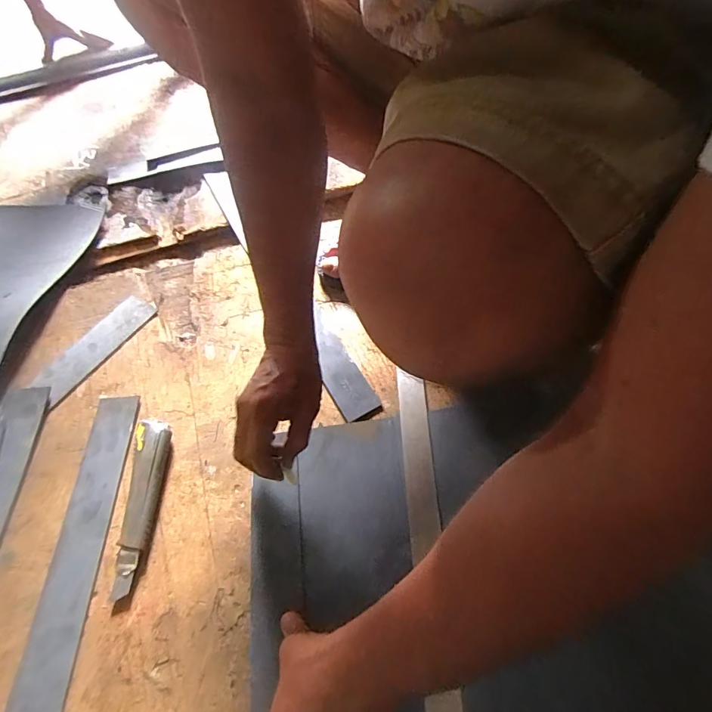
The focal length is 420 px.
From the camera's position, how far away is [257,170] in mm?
386

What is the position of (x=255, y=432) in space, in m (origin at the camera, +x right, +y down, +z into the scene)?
(-0.091, 0.070, 0.386)

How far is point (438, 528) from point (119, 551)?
0.33m

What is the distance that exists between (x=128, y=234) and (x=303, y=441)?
1.689 ft

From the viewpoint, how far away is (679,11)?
148 mm

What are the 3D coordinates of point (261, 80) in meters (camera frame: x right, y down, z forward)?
(-0.079, -0.230, 0.354)

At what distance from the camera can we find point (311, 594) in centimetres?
40.5

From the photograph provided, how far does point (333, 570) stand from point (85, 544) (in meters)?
0.26

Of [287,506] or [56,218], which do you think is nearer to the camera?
[287,506]

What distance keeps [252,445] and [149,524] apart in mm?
159

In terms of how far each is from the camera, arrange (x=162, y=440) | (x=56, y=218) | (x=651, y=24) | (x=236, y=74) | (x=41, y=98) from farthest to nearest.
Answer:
(x=41, y=98) → (x=56, y=218) → (x=162, y=440) → (x=236, y=74) → (x=651, y=24)

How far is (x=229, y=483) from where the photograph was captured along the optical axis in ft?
1.55

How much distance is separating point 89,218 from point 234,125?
0.49 metres

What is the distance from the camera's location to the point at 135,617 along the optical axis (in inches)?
15.89

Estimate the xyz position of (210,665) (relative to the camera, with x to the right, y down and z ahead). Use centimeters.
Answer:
(-13.1, 27.9, 38.2)

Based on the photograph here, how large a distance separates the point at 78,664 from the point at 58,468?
203 mm

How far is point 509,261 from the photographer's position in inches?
6.28

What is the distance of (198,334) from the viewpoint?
58.8cm

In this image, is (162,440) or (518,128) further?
(162,440)

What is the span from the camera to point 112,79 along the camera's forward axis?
946 millimetres

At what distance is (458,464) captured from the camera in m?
0.47

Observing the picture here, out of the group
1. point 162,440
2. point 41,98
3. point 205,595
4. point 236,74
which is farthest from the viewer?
point 41,98
